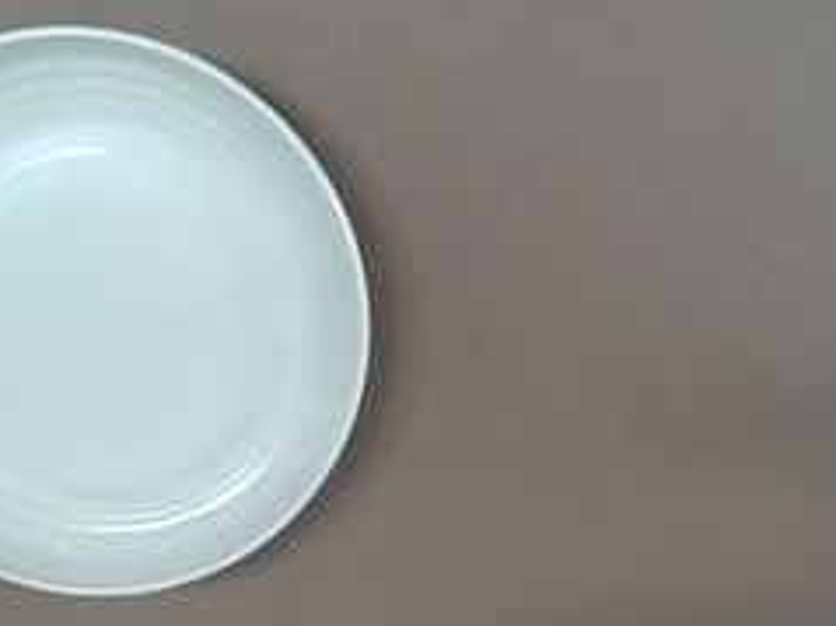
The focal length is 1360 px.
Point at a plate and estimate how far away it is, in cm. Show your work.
Position in the image: (85, 295)
Endpoints: (83, 29), (83, 592)
Apparent span = 592 - 29 = 563 px
True span ~ 19.9 cm
Depth = focal length * true span / apparent span = 1360 * 19.9 / 563 = 48.1 cm
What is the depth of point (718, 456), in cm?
50.4
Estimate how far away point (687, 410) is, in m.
0.499
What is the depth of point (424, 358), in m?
0.495
